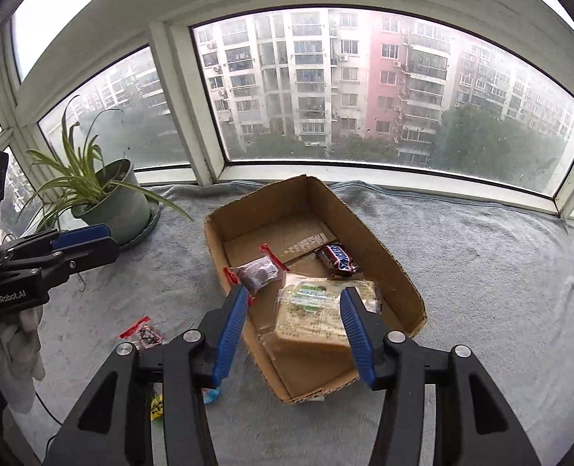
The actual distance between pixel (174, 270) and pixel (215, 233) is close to 3.6 in.
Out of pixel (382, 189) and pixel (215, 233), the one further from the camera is pixel (382, 189).
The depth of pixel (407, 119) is 12.5 in.
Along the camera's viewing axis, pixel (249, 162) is 17.4 in out.
